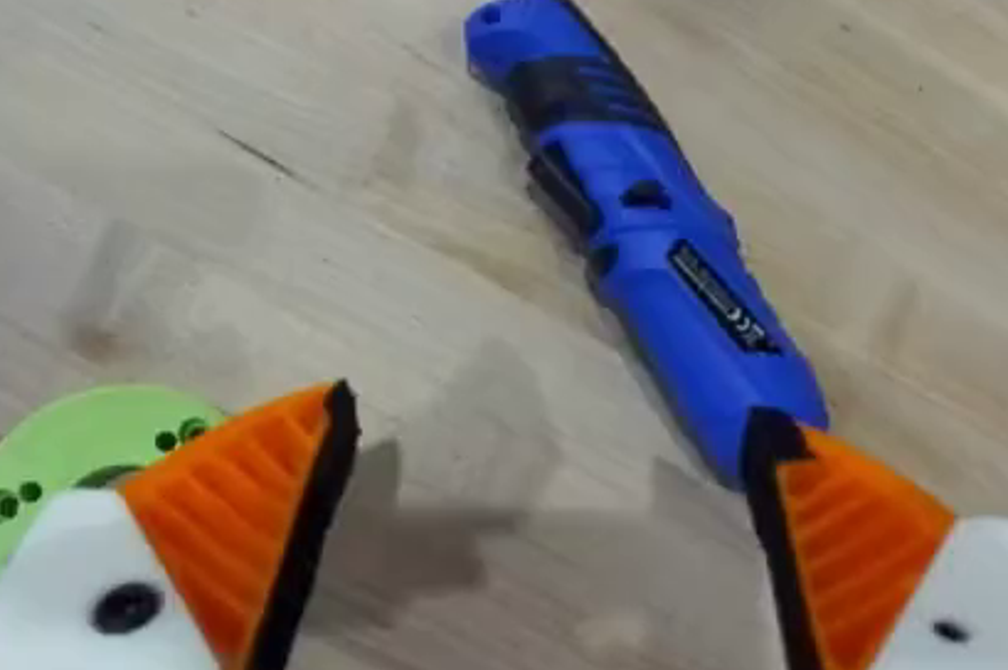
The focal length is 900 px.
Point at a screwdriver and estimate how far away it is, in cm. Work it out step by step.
Position in the image: (644, 225)
Opposite edges: (586, 261), (703, 187)
Span in the image = sqrt((703 - 586)^2 + (261 - 187)^2) = 138 px
Physical span: about 4.7 cm
Depth = focal length * physical span / span in the image = 900 * 4.7 / 138 = 30.7 cm
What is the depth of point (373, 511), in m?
0.305
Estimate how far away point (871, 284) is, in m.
0.362
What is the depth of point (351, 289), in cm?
31.8
